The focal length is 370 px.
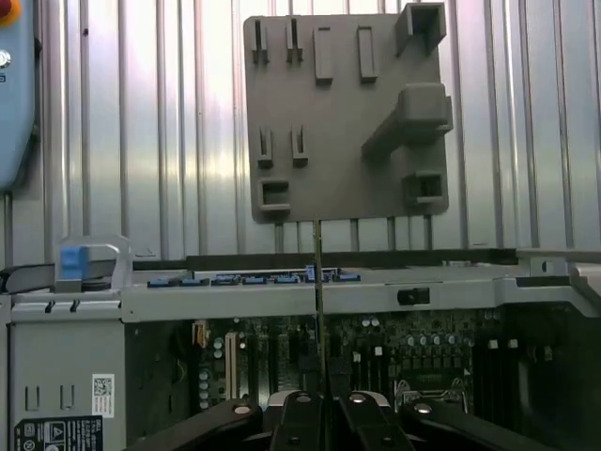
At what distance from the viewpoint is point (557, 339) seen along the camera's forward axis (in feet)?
1.058

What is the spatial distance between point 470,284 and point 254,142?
25.0 centimetres

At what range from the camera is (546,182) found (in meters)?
0.402

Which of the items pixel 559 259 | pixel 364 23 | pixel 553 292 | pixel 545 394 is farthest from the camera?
pixel 364 23

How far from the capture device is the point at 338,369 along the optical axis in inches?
5.77

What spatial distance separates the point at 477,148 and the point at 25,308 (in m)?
0.421

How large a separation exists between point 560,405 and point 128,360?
1.169 ft

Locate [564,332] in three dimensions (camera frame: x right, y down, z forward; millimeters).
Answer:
(226, 86, 313)

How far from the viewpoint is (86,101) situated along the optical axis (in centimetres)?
38.5

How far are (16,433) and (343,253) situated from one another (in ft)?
0.921

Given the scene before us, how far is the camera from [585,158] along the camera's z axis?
40.5 cm

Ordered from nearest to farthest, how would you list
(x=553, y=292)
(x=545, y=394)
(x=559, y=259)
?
1. (x=553, y=292)
2. (x=559, y=259)
3. (x=545, y=394)

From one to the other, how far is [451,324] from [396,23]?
0.315 metres

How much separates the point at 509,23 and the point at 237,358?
18.19 inches

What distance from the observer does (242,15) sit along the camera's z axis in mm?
397

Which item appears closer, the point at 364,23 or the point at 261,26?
the point at 261,26

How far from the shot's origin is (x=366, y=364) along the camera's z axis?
1.202ft

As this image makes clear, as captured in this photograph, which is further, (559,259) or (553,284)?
(559,259)

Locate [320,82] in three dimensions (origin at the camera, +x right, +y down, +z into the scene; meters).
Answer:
(0.023, -0.155, 0.386)

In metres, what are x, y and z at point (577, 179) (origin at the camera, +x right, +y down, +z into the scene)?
(0.306, -0.056, 0.403)

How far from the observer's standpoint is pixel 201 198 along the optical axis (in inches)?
15.23

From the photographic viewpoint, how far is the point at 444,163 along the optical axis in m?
0.391

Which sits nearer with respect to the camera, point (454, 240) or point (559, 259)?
point (559, 259)
